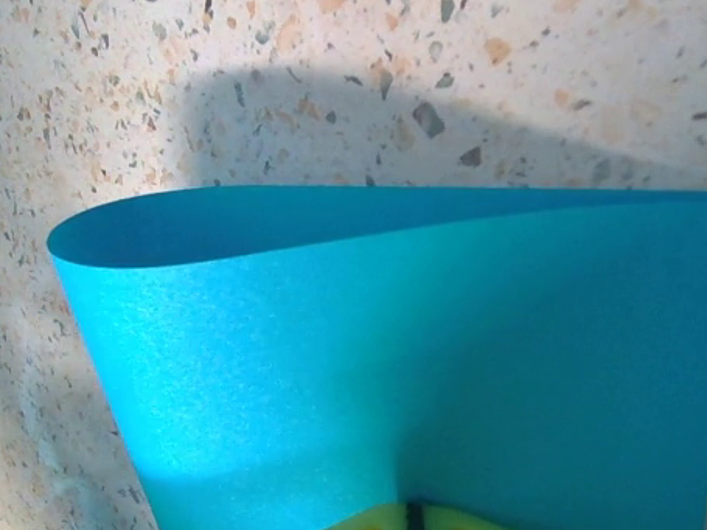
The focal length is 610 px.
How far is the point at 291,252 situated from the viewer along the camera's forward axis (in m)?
0.083

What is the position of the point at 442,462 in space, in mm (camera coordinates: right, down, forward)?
(12, 27, 82)

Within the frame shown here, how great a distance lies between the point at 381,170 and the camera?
0.274 feet

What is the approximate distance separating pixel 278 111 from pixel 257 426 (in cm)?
4.9

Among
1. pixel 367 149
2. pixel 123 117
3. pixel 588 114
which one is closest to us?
pixel 588 114

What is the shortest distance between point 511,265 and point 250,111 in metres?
0.051

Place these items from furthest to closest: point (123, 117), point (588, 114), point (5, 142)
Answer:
point (5, 142) > point (123, 117) > point (588, 114)

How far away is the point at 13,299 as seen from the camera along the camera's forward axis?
174 mm

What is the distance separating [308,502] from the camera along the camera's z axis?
97mm

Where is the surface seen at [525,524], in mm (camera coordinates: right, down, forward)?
(23, 35, 77)

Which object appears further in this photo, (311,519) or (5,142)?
(5,142)

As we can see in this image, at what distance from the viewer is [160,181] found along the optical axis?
4.63 inches

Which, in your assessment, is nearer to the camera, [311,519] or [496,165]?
[496,165]

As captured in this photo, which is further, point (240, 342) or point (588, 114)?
point (240, 342)

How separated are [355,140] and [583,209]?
0.115 ft

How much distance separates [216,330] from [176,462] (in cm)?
3.4

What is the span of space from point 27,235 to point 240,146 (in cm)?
8.7

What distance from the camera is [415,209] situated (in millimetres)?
78

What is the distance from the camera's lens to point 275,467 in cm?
9.8

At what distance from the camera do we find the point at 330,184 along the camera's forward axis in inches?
3.55

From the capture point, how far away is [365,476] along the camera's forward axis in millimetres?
90

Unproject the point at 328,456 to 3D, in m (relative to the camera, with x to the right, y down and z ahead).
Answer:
(-0.004, 0.029, 0.092)

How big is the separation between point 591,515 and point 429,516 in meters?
0.022
